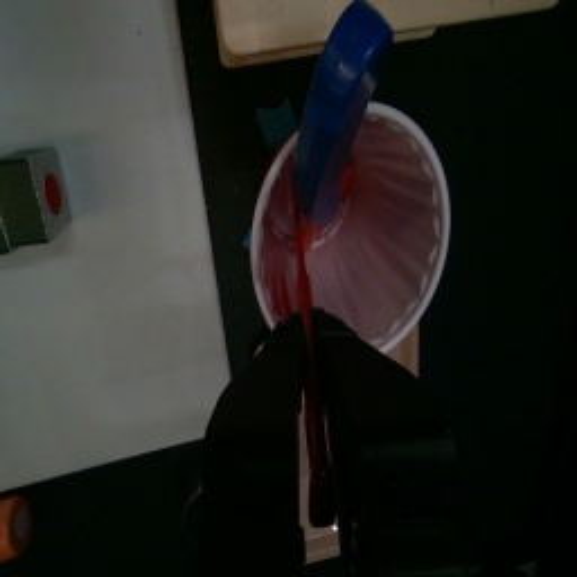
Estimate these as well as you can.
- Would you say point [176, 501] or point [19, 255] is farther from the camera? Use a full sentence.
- Between point [19, 255] and point [176, 501], the one that lies farther from the camera is point [176, 501].
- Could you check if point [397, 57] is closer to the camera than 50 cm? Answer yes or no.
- Yes.
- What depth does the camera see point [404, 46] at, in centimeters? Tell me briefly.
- The camera depth at point [404, 46] is 27.0 cm.
